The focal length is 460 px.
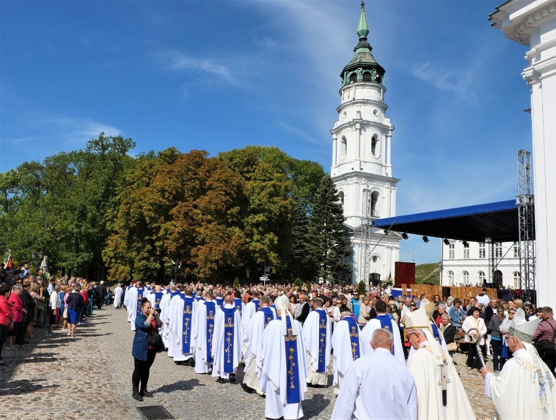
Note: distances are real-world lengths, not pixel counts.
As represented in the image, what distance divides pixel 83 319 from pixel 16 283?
730 centimetres

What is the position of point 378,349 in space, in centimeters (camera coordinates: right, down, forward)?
(88, 123, 409)

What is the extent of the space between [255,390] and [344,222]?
4360 cm

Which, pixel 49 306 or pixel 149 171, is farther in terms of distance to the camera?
pixel 149 171

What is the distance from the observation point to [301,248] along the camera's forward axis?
48312 mm

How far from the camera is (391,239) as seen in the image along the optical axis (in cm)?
5344

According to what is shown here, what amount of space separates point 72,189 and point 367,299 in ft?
130

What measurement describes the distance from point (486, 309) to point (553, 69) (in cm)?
726

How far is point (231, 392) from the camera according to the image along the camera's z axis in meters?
8.79

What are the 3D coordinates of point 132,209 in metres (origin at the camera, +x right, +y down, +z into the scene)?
(-10.03, -0.07, 32.00)

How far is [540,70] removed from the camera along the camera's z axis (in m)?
13.6

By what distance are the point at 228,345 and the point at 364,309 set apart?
4084 millimetres

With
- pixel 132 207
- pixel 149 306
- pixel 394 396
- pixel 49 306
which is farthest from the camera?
pixel 132 207

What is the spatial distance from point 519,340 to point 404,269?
27.3 metres

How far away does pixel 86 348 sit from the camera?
1288 cm

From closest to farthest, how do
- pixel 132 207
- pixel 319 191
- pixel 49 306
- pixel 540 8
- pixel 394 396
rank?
pixel 394 396
pixel 540 8
pixel 49 306
pixel 132 207
pixel 319 191

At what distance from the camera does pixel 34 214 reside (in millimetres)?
41500

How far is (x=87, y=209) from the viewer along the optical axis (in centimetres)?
4078

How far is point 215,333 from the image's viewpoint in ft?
33.0

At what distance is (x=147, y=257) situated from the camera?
3294 centimetres

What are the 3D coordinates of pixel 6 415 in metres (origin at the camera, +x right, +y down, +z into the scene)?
(-3.81, 2.88, 6.51)

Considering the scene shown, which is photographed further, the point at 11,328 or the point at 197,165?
the point at 197,165

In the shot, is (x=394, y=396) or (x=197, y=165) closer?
(x=394, y=396)
